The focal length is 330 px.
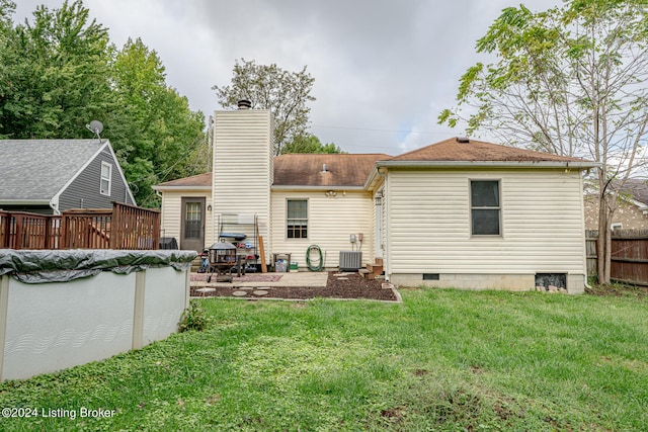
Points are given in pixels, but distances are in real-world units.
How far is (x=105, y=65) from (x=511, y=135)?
22882 mm

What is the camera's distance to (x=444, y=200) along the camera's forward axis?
24.3ft

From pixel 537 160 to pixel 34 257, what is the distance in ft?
27.5

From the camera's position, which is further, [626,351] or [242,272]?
[242,272]

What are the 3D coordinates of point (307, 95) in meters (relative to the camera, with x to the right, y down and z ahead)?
(-1.00, -7.22, 19.94)

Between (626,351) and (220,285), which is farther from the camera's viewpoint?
(220,285)

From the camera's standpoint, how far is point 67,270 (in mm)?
2797

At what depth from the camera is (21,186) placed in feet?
34.7

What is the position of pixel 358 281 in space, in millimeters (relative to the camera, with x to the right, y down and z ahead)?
(824, 1552, 7844)

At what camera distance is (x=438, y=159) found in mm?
7199

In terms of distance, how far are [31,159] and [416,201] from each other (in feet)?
44.2

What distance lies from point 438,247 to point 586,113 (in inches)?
224

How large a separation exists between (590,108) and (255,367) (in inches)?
398

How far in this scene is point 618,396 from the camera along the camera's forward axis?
2490 millimetres

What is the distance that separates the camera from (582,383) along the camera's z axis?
2662mm

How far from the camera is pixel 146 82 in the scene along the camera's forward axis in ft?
77.8

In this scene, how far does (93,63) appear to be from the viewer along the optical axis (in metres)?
19.2

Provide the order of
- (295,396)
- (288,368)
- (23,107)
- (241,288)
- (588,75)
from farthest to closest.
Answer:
(23,107) → (588,75) → (241,288) → (288,368) → (295,396)

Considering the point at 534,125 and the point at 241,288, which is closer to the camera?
the point at 241,288

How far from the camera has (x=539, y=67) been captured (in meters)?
8.70

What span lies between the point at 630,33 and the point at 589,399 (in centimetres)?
925

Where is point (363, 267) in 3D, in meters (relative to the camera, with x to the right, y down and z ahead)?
(1.21, 1.56, 10.03)

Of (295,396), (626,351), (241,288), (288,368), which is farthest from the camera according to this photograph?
(241,288)
